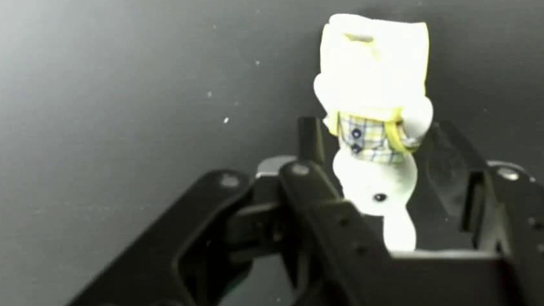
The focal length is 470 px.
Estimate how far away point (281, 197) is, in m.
0.122
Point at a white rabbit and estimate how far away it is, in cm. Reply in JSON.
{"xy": [376, 103], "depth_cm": 16.7}
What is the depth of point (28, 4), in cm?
18.0
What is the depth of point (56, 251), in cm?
21.7
